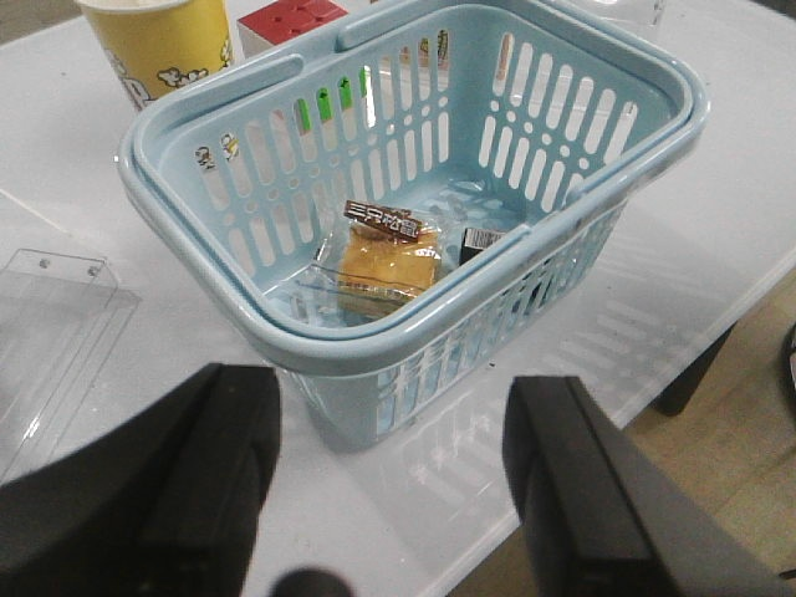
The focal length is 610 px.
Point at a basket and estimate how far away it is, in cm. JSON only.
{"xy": [518, 117], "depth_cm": 49.7}
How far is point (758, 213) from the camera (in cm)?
56.0
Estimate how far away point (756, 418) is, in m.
1.237
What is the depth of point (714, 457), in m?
1.189
